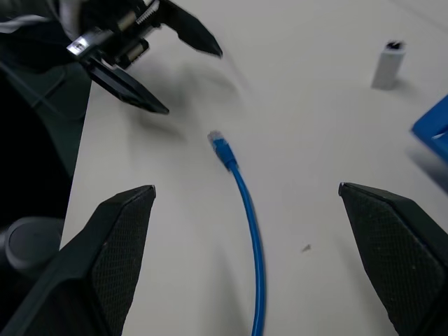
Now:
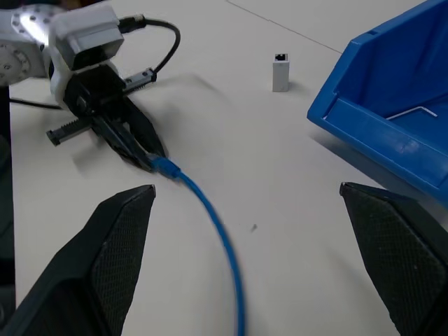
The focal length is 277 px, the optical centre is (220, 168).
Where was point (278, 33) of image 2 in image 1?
[397, 13]
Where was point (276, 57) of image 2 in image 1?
[388, 46]
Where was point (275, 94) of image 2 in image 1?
[374, 91]
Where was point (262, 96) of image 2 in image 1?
[356, 89]
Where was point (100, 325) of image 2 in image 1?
on the gripper
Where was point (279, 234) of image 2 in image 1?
[336, 265]
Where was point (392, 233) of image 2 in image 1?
on the gripper
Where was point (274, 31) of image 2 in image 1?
[391, 10]
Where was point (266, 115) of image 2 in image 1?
[355, 115]
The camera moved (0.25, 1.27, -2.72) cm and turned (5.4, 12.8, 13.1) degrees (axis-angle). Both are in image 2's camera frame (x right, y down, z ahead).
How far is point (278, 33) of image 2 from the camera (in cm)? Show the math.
Same point in image 1: (397, 13)
Lens distortion: small
With the camera's turn undone = (397, 13) rotated by (-5.4, -12.8, -13.1) degrees = (284, 33)
Disparity in x = 284 - 278 = 6 px, too small to triangulate
Depth ~ 37.7 cm
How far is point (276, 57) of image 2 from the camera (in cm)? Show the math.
Same point in image 1: (388, 46)
Lens distortion: small
With the camera's turn undone = (388, 46) rotated by (-5.4, -12.8, -13.1) degrees = (284, 61)
Disparity in x = 284 - 276 = 8 px, too small to triangulate
Depth ~ 27.5 cm
